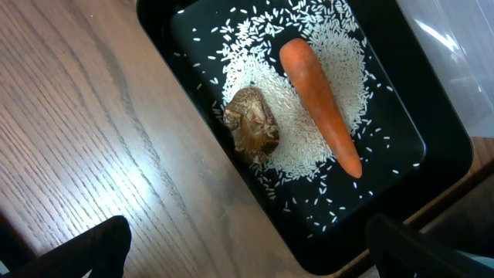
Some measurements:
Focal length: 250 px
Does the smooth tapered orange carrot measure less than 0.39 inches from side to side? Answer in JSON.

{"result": false}

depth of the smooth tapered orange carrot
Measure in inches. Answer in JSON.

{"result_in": 8}

